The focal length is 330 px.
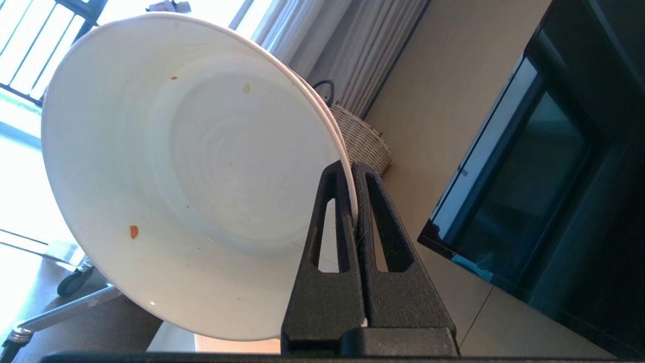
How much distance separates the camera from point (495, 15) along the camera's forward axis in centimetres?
100.3

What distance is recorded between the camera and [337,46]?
4.551 feet

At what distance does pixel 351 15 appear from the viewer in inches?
53.82

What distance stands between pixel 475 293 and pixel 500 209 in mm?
204

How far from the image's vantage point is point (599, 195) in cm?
47.5

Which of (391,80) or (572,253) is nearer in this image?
(572,253)

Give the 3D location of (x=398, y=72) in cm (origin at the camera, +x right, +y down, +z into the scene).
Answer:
(31.7, -47.0, 137.0)

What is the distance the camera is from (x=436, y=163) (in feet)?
3.141

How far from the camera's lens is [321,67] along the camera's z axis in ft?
4.581

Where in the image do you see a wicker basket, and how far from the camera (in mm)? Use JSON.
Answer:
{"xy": [360, 140], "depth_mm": 1039}

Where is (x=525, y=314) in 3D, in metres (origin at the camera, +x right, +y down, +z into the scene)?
(0.374, 0.242, 0.593)

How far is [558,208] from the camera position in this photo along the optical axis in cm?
51.9

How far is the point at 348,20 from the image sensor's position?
137.1 cm

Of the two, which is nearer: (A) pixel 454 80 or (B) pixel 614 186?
(B) pixel 614 186

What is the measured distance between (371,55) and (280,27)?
1.293 ft

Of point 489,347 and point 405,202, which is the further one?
point 405,202

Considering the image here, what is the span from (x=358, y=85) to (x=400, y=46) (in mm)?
258

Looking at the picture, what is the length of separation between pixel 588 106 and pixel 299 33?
1047 millimetres

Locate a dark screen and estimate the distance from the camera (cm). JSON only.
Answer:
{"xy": [544, 176], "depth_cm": 55.8}

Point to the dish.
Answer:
(201,166)
